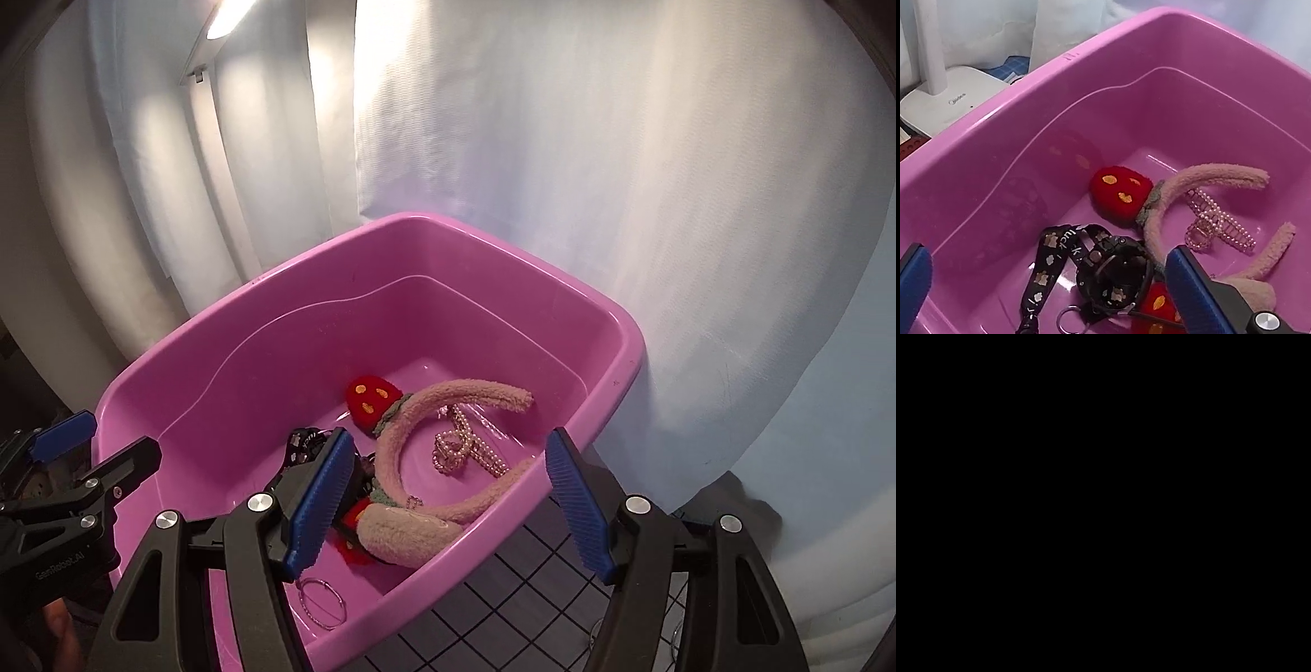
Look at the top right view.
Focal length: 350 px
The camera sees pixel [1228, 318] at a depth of 8 cm.
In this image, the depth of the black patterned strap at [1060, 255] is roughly 32 cm.
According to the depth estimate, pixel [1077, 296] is 31 cm from the camera.
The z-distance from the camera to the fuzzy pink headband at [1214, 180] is 38 cm.
